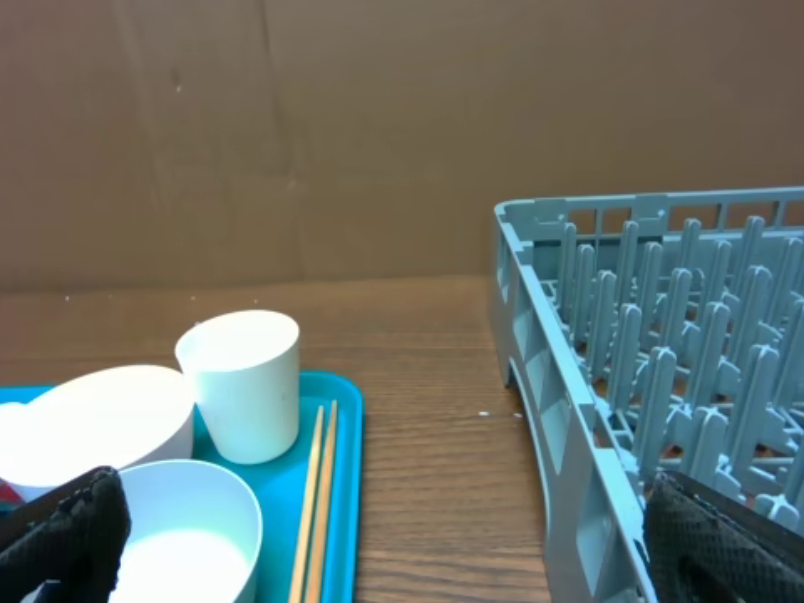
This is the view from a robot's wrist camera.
Straight-line range from the fingertips to the teal tray at x=275, y=478: 0.28 metres.
